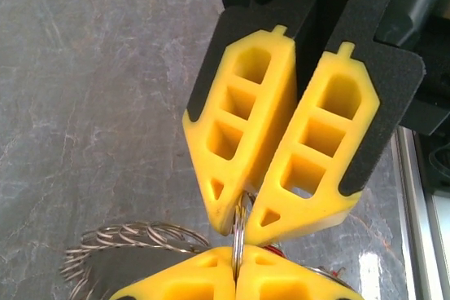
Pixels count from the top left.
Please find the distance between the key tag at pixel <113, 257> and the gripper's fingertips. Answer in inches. 9in
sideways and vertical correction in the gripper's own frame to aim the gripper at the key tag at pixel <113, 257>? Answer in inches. 4in to the left, 5in down
